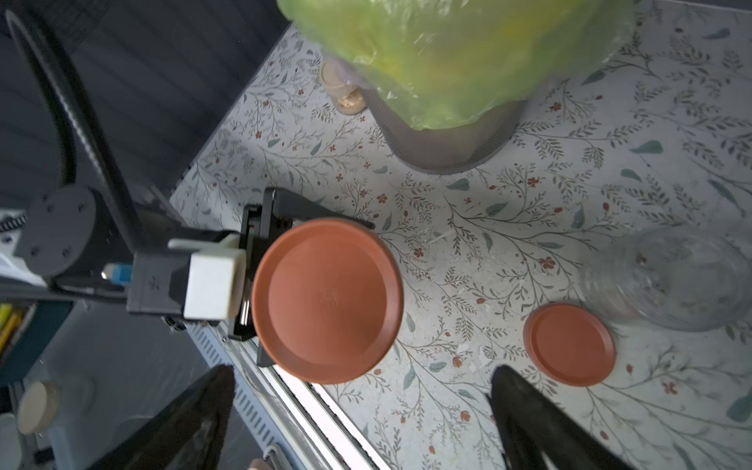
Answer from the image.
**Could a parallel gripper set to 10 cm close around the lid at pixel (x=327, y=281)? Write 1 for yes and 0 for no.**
1

